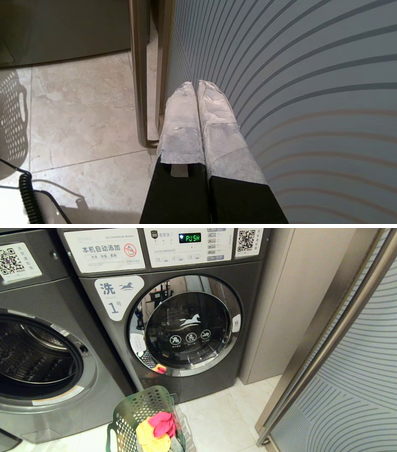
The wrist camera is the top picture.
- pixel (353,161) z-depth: 19 centimetres.
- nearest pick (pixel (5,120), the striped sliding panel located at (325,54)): The striped sliding panel located at (325,54).
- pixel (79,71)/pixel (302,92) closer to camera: Pixel (302,92).
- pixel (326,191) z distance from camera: 21 centimetres.
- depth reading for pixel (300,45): 20 centimetres.
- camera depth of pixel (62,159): 74 centimetres.
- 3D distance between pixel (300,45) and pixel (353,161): 8 centimetres.
